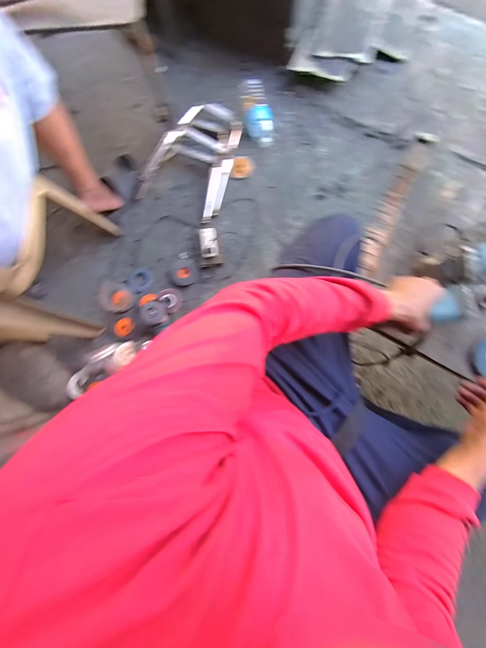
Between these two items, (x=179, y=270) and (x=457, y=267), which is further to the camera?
(x=179, y=270)

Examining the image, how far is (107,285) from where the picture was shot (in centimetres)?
93.8

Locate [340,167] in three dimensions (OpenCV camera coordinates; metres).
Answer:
(0.369, -0.594, 0.936)

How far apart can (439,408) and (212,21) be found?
1.805 metres

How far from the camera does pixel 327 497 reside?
0.819 feet

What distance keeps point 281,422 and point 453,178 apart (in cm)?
64.6

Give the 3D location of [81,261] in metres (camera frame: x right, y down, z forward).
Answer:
(-0.641, -0.248, 0.978)

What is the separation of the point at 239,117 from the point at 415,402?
4.052 ft

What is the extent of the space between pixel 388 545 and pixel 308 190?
1.012 meters

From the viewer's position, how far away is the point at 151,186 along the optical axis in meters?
0.996

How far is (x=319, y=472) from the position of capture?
25.7cm

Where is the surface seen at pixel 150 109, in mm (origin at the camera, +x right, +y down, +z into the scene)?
(-361, -836, 959)

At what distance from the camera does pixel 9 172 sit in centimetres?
49.6

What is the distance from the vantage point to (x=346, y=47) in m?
0.890

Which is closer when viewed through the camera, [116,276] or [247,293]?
[247,293]

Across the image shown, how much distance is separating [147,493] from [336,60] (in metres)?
1.357

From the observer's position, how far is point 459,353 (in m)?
0.504

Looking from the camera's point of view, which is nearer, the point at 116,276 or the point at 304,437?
the point at 304,437

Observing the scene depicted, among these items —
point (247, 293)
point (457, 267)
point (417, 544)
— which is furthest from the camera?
point (457, 267)

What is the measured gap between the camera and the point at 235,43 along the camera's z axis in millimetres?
1142

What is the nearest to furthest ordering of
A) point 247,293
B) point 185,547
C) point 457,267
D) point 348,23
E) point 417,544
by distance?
point 185,547 < point 247,293 < point 417,544 < point 457,267 < point 348,23

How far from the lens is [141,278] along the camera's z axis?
0.964 m

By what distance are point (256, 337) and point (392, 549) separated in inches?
14.71
